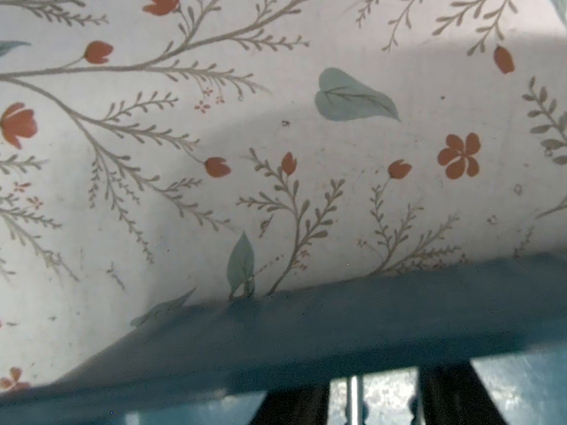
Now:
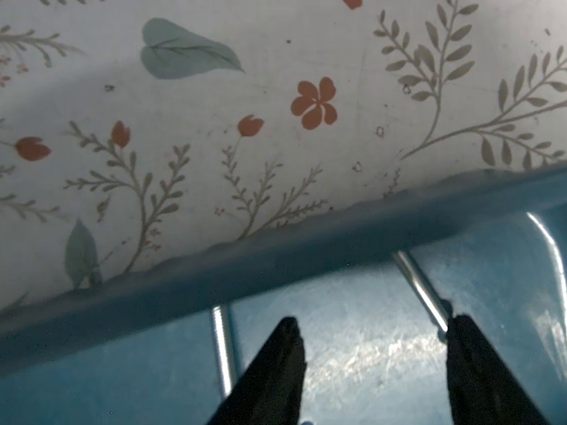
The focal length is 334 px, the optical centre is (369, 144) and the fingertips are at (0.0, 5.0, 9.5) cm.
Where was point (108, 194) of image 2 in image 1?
[271, 214]
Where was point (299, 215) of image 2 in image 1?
[433, 257]
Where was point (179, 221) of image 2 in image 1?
[326, 247]
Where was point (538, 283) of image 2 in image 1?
out of view
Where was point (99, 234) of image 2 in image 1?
[258, 248]
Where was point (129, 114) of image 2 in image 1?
[298, 147]
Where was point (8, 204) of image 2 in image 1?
[191, 211]
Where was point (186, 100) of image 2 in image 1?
[347, 140]
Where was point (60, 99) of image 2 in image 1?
[245, 128]
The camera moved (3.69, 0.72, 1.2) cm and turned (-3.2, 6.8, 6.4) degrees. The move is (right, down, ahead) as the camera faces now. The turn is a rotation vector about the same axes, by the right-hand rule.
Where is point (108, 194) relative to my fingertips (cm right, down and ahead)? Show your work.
Same point in image 1: (271, 214)
Lens distortion: small
Corrected for the turn = (271, 214) rotated by (3.2, -6.8, -6.4) degrees = (235, 210)
Disparity in x = 235 - 108 = 127 px
Pixels from centre = 235 - 369 = -134 px
Depth = (focal length * move right - pixels from centre * move ahead) / disparity = (334 * 3.69 - (-134) * 1.2) / 127 = (1232.46 - (-160.8)) / 127 = 1393.26 / 127 = 11.0 cm
Right of the camera ≈ -8.7 cm
Down from the camera ≈ 1.5 cm
Offset = (right, down, depth) - fingertips = (-8.7, 1.5, 11.0) - (0.0, 5.0, 9.5) = (-8.7, -3.5, 1.5) cm
Is that point where the fingertips would close? no
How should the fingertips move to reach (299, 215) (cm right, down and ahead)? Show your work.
Same point in image 1: (433, 257)
Lens distortion: small
Corrected for the turn = (433, 257) rotated by (3.2, -6.8, -6.4) degrees = (403, 229)
Disparity in x = 403 - 299 = 104 px
Pixels from centre = 403 - 369 = 34 px
Depth = (focal length * move right - pixels from centre * move ahead) / disparity = (334 * 3.69 - 34 * 1.2) / 104 = (1232.46 - 40.8) / 104 = 1191.66 / 104 = 11.5 cm
Right of the camera = (x - centre x) * depth / focal length = (299 - 369) * 11.5 / 334 = -2.4 cm
Down from the camera = (y - centre y) * depth / focal length = (215 - 144) * 11.5 / 334 = 2.4 cm
Offset = (right, down, depth) - fingertips = (-2.4, 2.4, 11.5) - (0.0, 5.0, 9.5) = (-2.4, -2.6, 2.0) cm
Is that point where the fingertips would close? no
